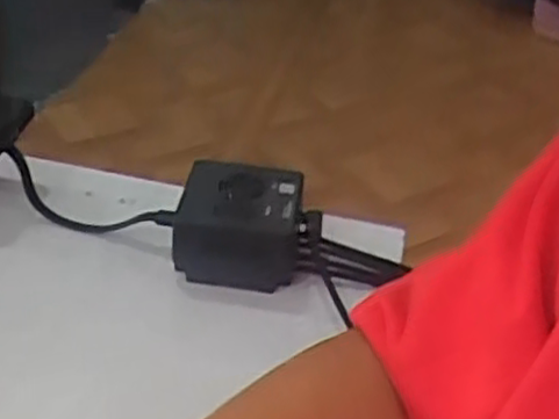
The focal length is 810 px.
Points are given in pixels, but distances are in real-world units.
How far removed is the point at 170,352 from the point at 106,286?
6.5cm

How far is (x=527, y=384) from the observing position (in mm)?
285

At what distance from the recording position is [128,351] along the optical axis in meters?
0.487

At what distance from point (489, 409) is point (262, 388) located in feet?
0.339

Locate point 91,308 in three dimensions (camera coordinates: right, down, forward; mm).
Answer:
(-118, 62, 503)

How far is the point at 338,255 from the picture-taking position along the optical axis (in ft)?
1.836

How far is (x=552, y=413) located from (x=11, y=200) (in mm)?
425

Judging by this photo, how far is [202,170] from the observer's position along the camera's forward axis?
558mm

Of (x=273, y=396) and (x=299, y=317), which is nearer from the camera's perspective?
(x=273, y=396)

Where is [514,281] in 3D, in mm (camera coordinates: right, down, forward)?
(85, 26, 298)

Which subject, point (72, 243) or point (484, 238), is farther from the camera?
point (72, 243)

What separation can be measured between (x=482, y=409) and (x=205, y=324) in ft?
0.772

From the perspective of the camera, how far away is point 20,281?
1.666 feet

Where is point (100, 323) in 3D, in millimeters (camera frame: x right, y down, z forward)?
(-111, 70, 495)

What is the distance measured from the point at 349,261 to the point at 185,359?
0.453ft

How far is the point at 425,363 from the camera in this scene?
1.096 feet

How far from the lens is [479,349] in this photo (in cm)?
30.8

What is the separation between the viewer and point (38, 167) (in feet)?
1.962

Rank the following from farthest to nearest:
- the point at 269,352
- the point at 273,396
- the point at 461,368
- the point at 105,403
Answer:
the point at 269,352
the point at 105,403
the point at 273,396
the point at 461,368

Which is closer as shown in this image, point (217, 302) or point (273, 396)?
point (273, 396)

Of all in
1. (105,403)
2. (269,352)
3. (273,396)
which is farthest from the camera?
(269,352)

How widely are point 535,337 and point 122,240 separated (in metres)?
0.330

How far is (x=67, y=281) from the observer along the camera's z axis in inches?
20.30
